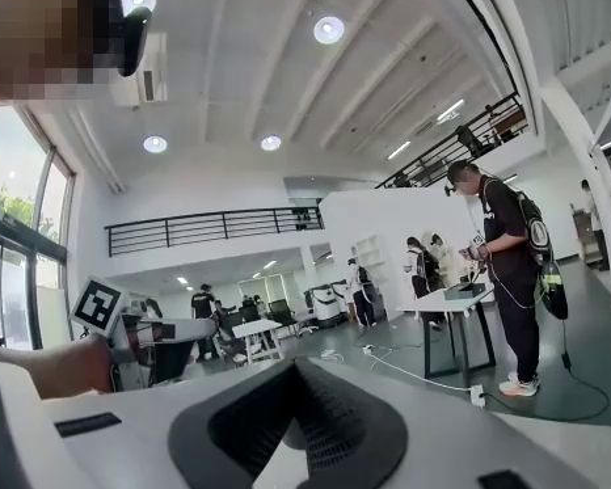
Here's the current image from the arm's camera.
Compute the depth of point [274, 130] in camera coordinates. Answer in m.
5.84
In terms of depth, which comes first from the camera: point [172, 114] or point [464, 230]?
point [464, 230]
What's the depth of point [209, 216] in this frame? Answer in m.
4.81
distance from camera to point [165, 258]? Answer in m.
3.99
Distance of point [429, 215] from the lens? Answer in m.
3.35
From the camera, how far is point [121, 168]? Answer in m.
4.02
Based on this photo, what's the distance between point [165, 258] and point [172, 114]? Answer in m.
3.58
